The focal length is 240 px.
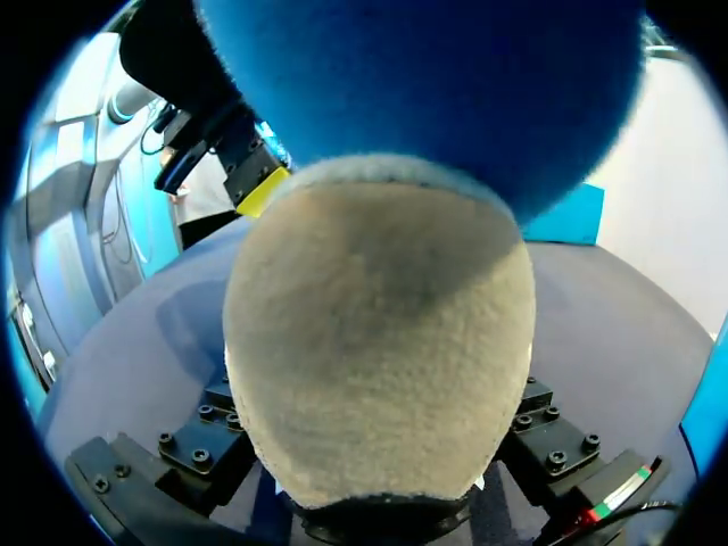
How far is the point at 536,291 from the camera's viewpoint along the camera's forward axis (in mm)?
231

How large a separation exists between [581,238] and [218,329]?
654 millimetres

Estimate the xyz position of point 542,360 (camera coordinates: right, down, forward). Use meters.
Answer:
(0.122, 0.060, 0.143)

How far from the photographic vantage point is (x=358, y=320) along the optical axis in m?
0.04

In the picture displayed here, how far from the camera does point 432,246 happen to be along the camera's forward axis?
0.04 m

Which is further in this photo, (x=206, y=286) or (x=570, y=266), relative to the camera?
(x=570, y=266)

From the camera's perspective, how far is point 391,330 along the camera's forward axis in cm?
4.4

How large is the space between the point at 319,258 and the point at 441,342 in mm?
28

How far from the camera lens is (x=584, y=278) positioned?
10.11 inches

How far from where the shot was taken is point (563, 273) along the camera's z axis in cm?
26.9

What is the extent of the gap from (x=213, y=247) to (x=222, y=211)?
0.54 m

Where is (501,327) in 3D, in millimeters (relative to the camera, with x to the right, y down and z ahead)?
(26, 10, 46)

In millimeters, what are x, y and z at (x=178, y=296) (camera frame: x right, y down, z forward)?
(-261, 21, 228)

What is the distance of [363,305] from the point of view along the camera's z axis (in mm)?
43

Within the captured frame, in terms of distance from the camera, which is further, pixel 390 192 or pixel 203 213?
pixel 203 213

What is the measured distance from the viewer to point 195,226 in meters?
0.77

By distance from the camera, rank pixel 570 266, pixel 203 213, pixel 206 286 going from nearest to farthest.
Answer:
pixel 206 286 < pixel 570 266 < pixel 203 213

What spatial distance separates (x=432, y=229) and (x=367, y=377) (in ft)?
0.10

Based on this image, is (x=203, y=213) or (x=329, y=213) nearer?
(x=329, y=213)

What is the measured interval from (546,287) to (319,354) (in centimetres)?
28.8

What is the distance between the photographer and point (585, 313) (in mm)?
186

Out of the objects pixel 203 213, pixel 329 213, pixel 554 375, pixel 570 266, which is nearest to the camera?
pixel 329 213

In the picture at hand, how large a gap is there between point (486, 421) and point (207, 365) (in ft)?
0.61
